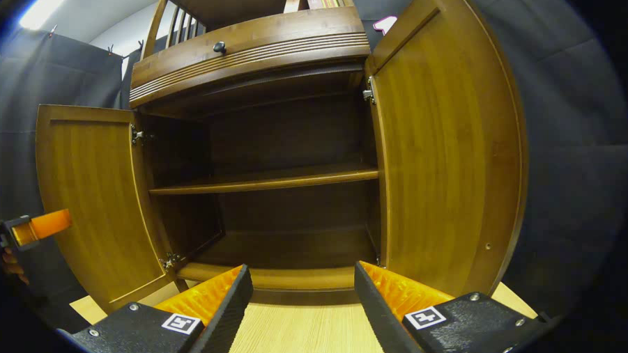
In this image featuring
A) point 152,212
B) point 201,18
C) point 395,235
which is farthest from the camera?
point 201,18

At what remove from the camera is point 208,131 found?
0.78 meters

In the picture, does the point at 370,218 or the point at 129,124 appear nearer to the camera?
the point at 129,124

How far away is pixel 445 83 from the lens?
0.15m

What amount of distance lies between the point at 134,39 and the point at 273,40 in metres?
1.54

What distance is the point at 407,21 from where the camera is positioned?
0.17 m

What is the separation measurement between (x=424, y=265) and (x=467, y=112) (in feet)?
0.69

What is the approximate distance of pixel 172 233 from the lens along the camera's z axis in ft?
1.75

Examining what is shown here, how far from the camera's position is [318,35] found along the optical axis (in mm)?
343

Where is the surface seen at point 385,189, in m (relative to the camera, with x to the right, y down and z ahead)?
(0.126, 0.028, 0.381)

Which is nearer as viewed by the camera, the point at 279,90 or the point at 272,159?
the point at 279,90

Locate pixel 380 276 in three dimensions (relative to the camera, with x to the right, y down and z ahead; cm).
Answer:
(4.4, 7.2, 12.4)

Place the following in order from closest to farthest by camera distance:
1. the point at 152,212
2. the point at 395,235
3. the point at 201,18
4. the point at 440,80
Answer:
the point at 440,80, the point at 395,235, the point at 152,212, the point at 201,18

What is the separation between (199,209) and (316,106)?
58.3cm

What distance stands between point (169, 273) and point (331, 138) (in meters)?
0.71

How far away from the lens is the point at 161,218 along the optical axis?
0.49 meters

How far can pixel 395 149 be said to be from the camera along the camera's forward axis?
1.044 feet

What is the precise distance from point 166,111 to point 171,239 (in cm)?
41.6

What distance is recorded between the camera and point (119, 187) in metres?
0.36

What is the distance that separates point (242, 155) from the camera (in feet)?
2.59

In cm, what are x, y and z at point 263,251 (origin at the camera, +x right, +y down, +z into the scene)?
(-16.0, 28.2, 67.8)

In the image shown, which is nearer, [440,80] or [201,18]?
[440,80]

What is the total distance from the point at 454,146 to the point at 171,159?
671mm
